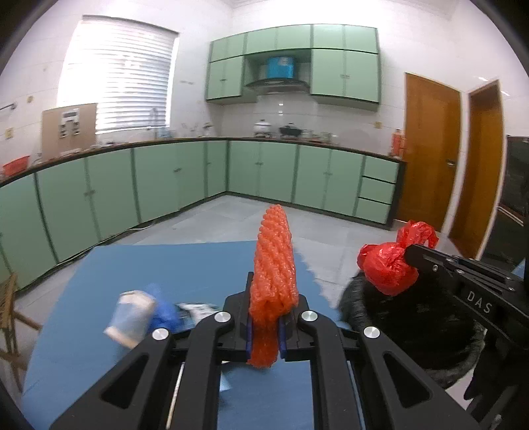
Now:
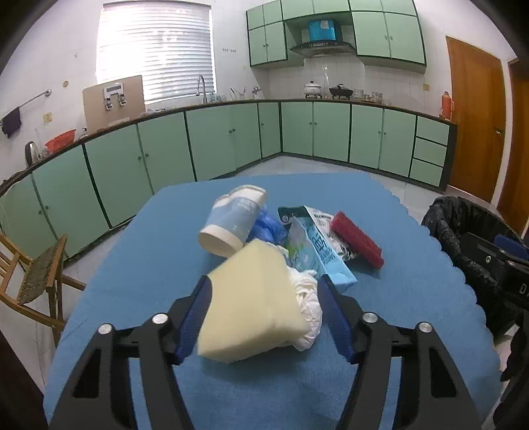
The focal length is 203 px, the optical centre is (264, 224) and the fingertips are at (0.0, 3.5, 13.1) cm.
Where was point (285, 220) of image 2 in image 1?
[181, 314]
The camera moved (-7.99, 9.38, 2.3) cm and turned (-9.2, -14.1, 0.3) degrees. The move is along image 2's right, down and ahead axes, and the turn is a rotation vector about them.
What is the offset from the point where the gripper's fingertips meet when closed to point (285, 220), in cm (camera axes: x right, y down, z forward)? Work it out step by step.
In image 1: (181, 314)
Lens distortion: too large to triangulate
Estimated depth ≈ 27.7 cm
Right of the camera ≈ 2.9 cm
Down from the camera ≈ -0.7 cm
From the fingertips = (right, down, depth) - fingertips = (2.9, -0.7, 27.7) - (0.0, 3.5, 13.1) = (2.9, -4.2, 14.6) cm
If I closed now, would that point be between the fingertips? no
